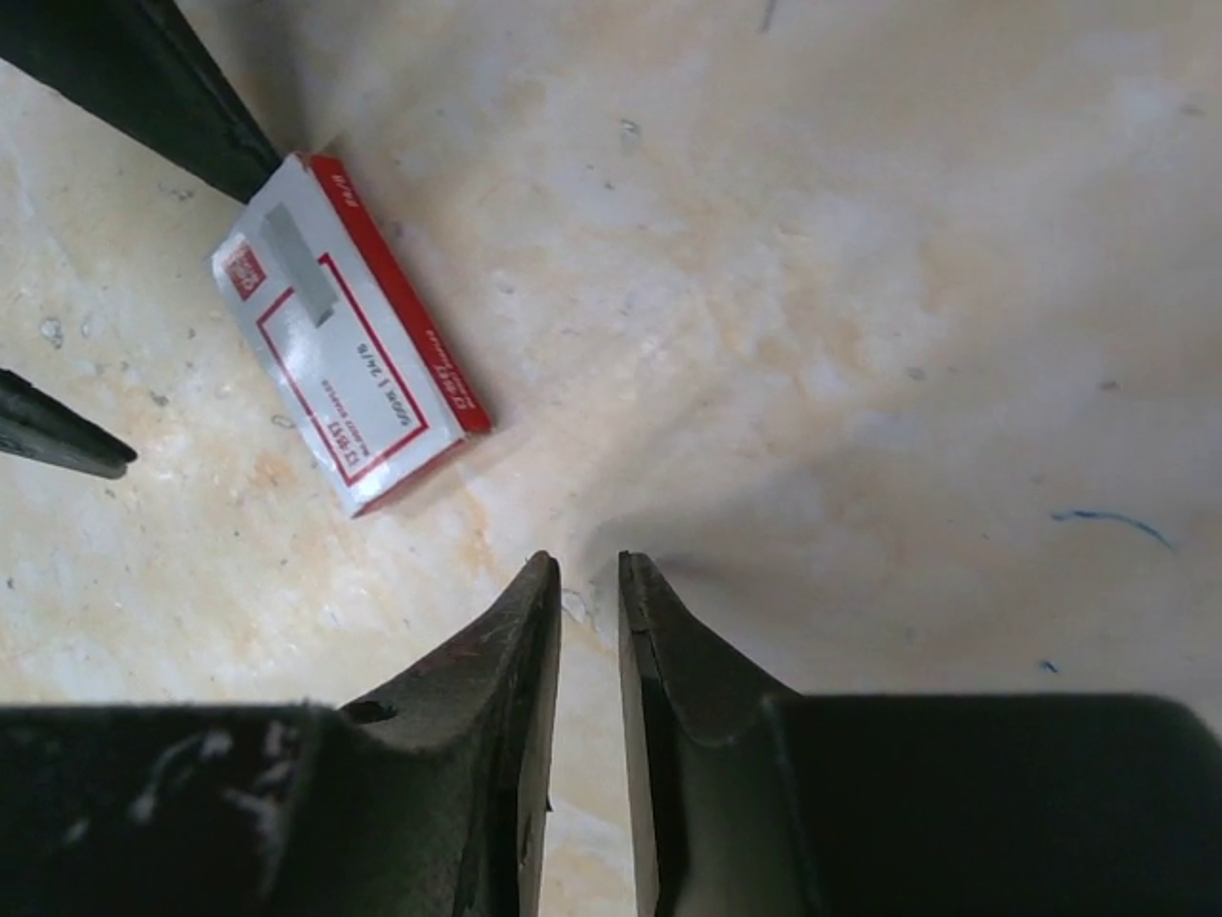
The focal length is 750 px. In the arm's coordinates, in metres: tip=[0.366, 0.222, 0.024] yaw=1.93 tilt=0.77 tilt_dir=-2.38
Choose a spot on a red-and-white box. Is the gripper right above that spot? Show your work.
Red-and-white box: pixel (379, 400)
Spot straight below the gripper: (607, 553)
Error right in the image ≈ -0.046 m
Error up in the image ≈ 0.031 m
Image right, in the arm's axes = (cos(yaw), sin(yaw)) = (cos(1.93), sin(1.93)) = (-0.352, 0.936)
Image up, in the arm's axes = (-sin(yaw), cos(yaw)) = (-0.936, -0.352)
Move = error right × image right + error up × image up = -0.046 × (-0.352, 0.936) + 0.031 × (-0.936, -0.352) = (-0.013, -0.054) m
New position = tip + move = (0.366, 0.222) + (-0.013, -0.054) = (0.353, 0.168) m
Distance to move = √((-0.013)² + (-0.054)²) = 0.056 m
Lined up (within 0.02 m)? 0.056 ≥ 0.02, so no
